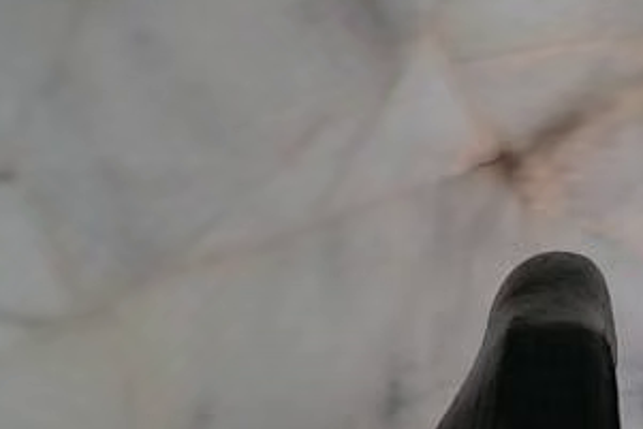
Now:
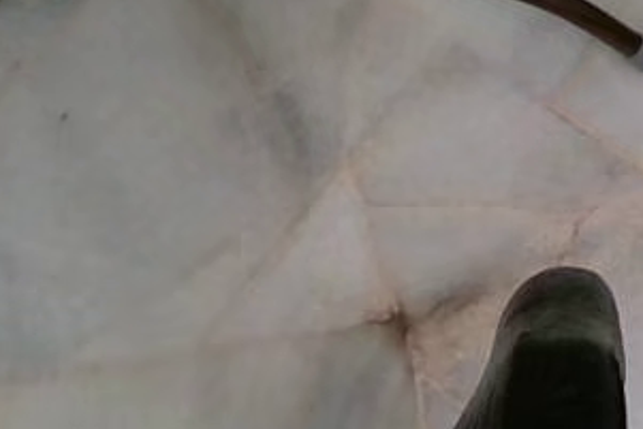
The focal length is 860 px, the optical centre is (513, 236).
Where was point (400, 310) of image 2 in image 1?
[504, 149]
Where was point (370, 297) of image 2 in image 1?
[473, 143]
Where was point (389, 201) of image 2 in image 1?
[474, 55]
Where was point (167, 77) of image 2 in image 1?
out of view
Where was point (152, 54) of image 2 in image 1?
out of view
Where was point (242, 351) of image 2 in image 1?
[359, 212]
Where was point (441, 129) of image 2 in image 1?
out of view
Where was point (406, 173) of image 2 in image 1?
[485, 27]
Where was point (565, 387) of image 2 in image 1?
on the gripper
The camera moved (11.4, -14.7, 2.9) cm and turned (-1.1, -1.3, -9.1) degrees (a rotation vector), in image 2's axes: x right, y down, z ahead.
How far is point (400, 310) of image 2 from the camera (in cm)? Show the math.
Same point in image 1: (504, 149)
Lens distortion: small
With the camera's turn undone = (504, 149) rotated by (1.1, 1.3, 9.1) degrees = (539, 134)
Disparity in y = 134 - 310 = -176 px
Pixels from centre = 134 - 236 = -102 px
Depth = (focal length × move down - pixels from centre × move ahead) / disparity = (860 × (-14.7) - (-102) × 2.9) / (-176) = (-12642 - (-295.8)) / (-176) = -12346.2 / (-176) = 70.1 cm
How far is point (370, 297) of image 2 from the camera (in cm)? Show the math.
Same point in image 1: (473, 143)
Lens distortion: small
With the camera's turn undone = (473, 143) rotated by (1.1, 1.3, 9.1) degrees = (509, 123)
Disparity in y = 123 - 297 = -174 px
Pixels from centre = 123 - 236 = -113 px
Depth = (focal length × move down - pixels from centre × move ahead) / disparity = (860 × (-14.7) - (-113) × 2.9) / (-174) = (-12642 - (-327.7)) / (-174) = -12314.3 / (-174) = 70.8 cm
